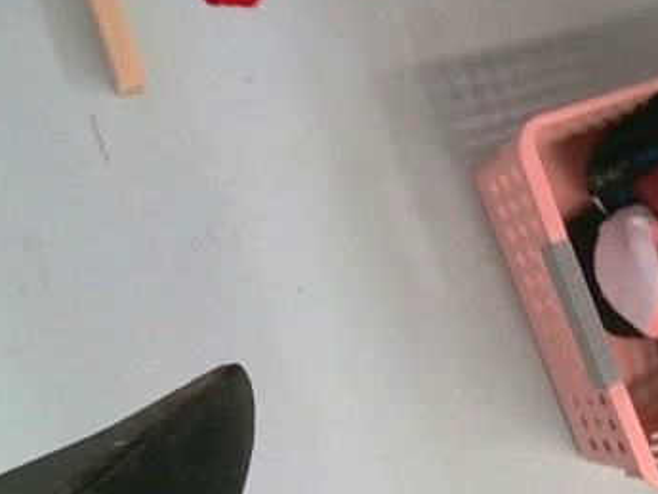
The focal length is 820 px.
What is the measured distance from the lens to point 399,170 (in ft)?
1.58

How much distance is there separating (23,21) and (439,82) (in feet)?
0.72

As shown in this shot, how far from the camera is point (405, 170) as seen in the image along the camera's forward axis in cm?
48.4

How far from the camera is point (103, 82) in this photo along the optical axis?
448 mm

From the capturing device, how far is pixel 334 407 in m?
0.45

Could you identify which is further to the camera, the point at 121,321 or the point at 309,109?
the point at 309,109

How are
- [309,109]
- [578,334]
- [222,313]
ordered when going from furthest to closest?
1. [309,109]
2. [222,313]
3. [578,334]

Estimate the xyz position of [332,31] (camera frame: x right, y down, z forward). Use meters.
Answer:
(0.005, -0.124, 0.487)

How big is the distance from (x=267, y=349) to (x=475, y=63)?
0.716 ft

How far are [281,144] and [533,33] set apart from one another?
0.614 ft

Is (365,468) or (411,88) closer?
(365,468)

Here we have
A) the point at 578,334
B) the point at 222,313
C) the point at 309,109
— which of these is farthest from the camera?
the point at 309,109

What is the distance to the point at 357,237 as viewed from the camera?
469mm

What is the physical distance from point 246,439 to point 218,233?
302mm

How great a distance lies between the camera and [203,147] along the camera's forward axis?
456 millimetres

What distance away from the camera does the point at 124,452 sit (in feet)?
0.35

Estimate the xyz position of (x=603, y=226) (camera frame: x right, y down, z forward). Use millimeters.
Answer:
(165, -13, 475)

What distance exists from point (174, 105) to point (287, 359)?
145 mm

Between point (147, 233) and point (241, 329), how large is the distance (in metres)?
0.07

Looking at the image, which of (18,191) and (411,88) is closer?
(18,191)

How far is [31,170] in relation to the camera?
43.2 centimetres

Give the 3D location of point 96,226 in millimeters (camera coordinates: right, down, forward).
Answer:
(-110, -10, 435)

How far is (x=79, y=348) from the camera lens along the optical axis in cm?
42.2
